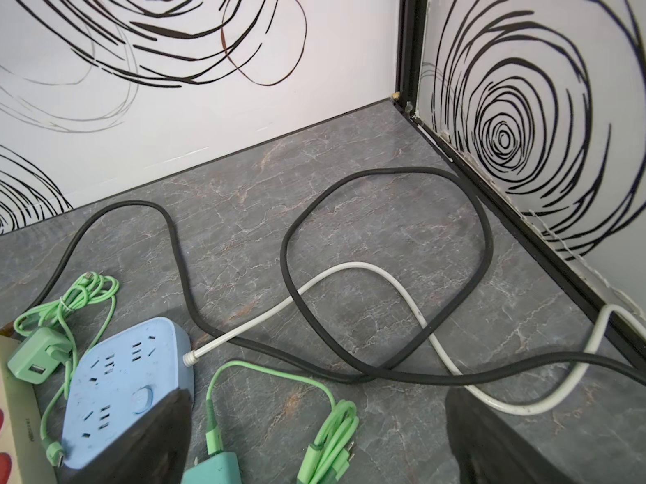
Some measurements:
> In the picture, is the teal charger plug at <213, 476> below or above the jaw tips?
below
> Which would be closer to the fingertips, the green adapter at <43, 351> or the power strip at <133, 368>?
the power strip
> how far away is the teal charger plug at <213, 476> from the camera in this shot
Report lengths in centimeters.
19.0cm
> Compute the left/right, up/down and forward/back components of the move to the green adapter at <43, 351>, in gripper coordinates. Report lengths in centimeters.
left 26.8cm, down 11.8cm, forward 13.2cm
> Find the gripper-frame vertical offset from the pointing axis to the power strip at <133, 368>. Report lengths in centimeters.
down 11.0cm
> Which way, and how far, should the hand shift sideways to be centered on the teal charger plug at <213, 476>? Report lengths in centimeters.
left 7.3cm
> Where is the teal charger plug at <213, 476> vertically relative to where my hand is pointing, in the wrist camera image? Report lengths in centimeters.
down 13.0cm
